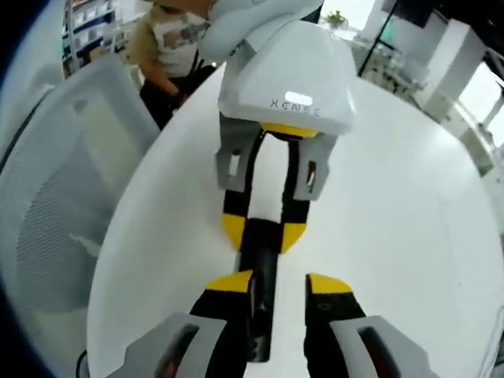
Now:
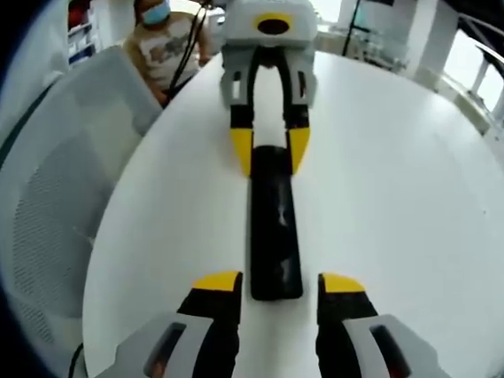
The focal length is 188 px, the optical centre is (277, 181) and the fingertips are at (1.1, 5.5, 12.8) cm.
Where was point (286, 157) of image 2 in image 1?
[278, 235]
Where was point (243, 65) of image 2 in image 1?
[246, 140]
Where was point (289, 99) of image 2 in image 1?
[291, 190]
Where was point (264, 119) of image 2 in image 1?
[264, 185]
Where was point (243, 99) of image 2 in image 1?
[240, 181]
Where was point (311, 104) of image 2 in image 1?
[316, 196]
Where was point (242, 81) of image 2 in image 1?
[242, 157]
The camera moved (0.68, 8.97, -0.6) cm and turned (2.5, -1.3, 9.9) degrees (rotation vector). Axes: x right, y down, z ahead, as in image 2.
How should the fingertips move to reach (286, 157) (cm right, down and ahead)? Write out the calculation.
Same point in image 1: (278, 235)
Lens distortion: small
Without the rotation = (278, 235) rotated by (-2.5, 1.3, -9.9) degrees = (292, 243)
Parallax in y = 243 - 157 = 86 px
Pixels from centre = 243 - 181 = 62 px
Depth = (focal length * move down - pixels from centre * move ahead) / parallax = (188 * 8.97 - 62 * (-0.6)) / 86 = (1686.36 - (-37.2)) / 86 = 1723.56 / 86 = 20.0 cm
Right of the camera = (x - centre x) * depth / focal length = (286 - 277) * 20.0 / 188 = 1.0 cm
Down from the camera = (y - centre y) * depth / focal length = (157 - 181) * 20.0 / 188 = -2.6 cm
From the fingertips = (right, down, depth) - fingertips = (1.0, -2.6, 20.0) - (1.1, 5.5, 12.8) = (-0.1, -8.1, 7.2) cm
Would the fingertips close on that exact spot? no
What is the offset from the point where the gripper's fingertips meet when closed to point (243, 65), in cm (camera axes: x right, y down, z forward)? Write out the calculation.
Same point in image 1: (246, 140)
Lens distortion: too large to triangulate
Estimated depth ~ 15.0 cm
Right of the camera ~ -3.2 cm
Down from the camera ~ -11.0 cm
From the fingertips = (right, down, depth) - fingertips = (-3.2, -11.0, 15.0) - (1.1, 5.5, 12.8) = (-4.3, -16.5, 2.2) cm
Would the fingertips close on that exact spot? no
